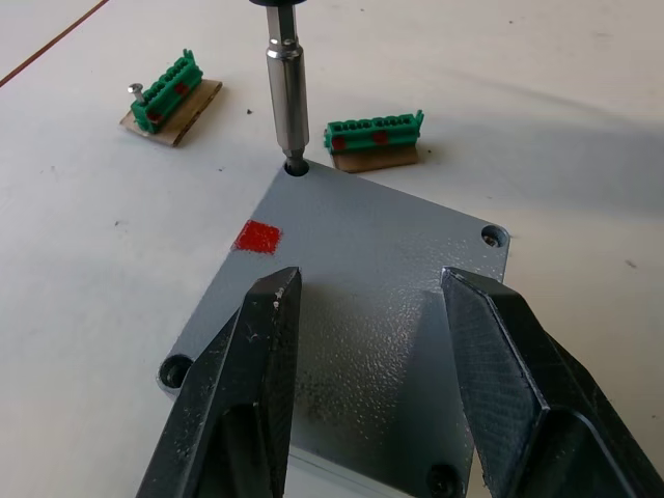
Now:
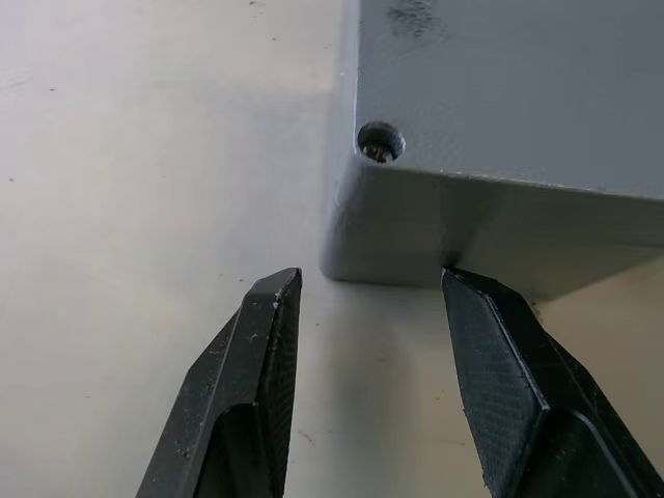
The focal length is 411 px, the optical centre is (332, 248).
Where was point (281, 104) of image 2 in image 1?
[149, 323]
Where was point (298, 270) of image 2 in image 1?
on the gripper
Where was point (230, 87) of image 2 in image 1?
[100, 318]
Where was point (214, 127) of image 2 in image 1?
[87, 365]
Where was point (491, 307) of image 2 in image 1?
on the gripper
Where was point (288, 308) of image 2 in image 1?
on the gripper
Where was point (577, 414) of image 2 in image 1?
on the gripper
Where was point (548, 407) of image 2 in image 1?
on the gripper
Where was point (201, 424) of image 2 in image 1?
on the gripper
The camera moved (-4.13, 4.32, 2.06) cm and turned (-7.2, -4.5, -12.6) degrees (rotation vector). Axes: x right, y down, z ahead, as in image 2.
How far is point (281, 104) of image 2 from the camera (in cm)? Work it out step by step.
In image 1: (149, 323)
Lens distortion: small
Without the rotation = (149, 323) rotated by (7.2, 4.5, 12.6) degrees = (182, 233)
Shift in y = 233 - 104 = 129 px
Pixels from centre = 233 - 248 = -15 px
Depth = (focal length × move down - pixels from centre × move ahead) / shift = (411 × 4.32 - (-15) × 2.06) / 129 = (1775.52 - (-30.9)) / 129 = 1806.42 / 129 = 14.0 cm
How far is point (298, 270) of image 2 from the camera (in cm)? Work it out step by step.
In image 1: it moves with the camera, so can't triangulate
Depth by eye ≈ 9.3 cm
